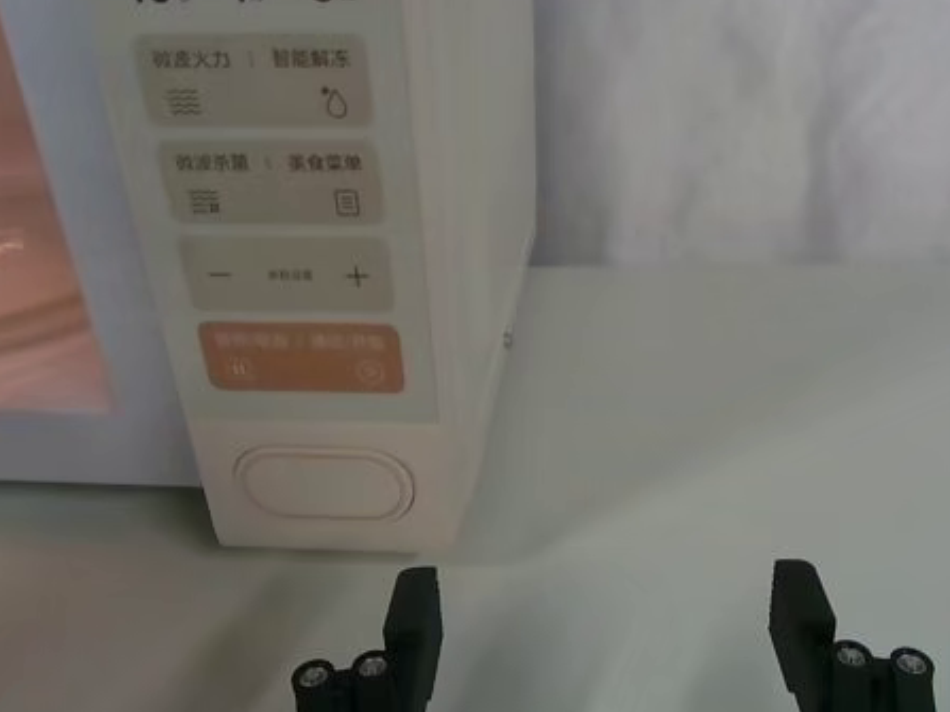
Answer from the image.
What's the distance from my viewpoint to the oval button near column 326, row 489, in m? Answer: 0.265 m
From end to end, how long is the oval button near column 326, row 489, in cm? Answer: 5.6 cm
